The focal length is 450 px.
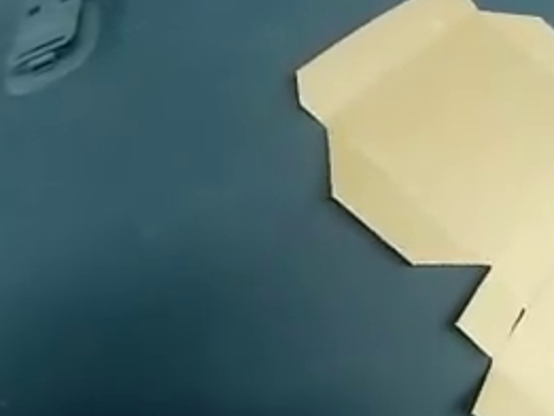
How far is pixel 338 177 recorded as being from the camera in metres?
0.277

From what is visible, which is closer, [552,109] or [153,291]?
[153,291]

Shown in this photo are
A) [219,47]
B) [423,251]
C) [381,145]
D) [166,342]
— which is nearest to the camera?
[166,342]

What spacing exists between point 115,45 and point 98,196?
0.122m

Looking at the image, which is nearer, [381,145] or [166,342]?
[166,342]

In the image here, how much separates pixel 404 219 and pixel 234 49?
171 mm

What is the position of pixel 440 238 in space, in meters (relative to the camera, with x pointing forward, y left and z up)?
(0.265, -0.101, -0.018)

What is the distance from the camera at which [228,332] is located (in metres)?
0.244

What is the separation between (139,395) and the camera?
0.758ft

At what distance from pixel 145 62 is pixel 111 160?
77mm

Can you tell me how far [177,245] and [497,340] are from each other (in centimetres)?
20.5

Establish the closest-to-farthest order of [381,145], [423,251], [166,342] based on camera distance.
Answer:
[166,342] → [423,251] → [381,145]

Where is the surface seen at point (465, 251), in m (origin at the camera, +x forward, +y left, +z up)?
(0.263, -0.118, -0.025)

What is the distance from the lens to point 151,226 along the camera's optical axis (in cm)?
26.4

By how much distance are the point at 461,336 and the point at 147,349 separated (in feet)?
0.616

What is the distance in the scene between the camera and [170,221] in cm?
26.5

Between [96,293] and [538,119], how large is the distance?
1.083 ft

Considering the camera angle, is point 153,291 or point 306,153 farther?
point 306,153

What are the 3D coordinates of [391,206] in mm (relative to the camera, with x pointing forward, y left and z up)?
(271, -70, 1)

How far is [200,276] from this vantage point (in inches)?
10.02

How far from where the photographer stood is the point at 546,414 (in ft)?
0.743

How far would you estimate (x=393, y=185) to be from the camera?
276 millimetres

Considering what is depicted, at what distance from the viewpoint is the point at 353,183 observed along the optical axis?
0.276 meters
